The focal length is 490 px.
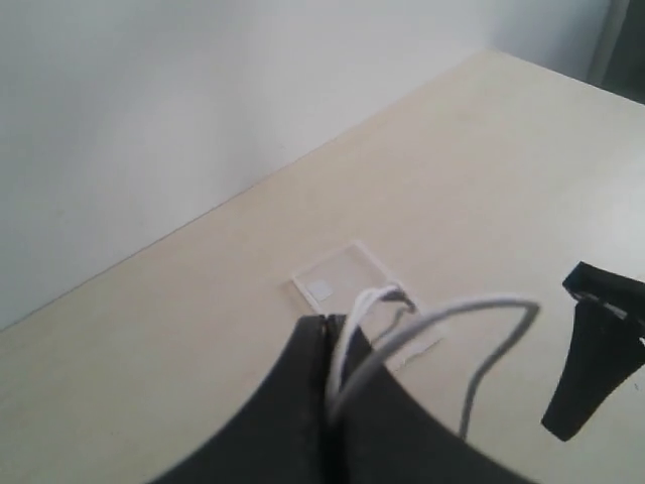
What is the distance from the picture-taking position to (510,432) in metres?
0.513

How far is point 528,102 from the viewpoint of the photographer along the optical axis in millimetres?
913

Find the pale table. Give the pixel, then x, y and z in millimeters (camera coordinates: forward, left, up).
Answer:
[504,152], at (823, -304, 110)

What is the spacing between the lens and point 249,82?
0.704 meters

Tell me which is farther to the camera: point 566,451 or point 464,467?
point 566,451

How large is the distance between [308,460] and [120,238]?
2.291ft

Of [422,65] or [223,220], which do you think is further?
[422,65]

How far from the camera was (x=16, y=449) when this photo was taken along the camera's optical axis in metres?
0.546

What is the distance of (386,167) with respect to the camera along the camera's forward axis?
2.705 ft

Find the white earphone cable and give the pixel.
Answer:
(454, 308)

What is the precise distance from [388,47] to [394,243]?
363 mm

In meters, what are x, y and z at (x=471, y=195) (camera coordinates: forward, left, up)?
(0.761, -0.230, 0.038)

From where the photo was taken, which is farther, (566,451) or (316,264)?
(316,264)

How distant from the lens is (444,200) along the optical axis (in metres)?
0.759

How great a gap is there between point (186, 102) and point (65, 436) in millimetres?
419

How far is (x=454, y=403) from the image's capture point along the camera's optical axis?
1.766 feet

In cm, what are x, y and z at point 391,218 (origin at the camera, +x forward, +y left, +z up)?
(74.2, -10.7, 0.2)

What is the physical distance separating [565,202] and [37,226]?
0.715 meters

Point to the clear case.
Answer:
(348,271)

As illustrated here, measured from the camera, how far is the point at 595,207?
2.358ft
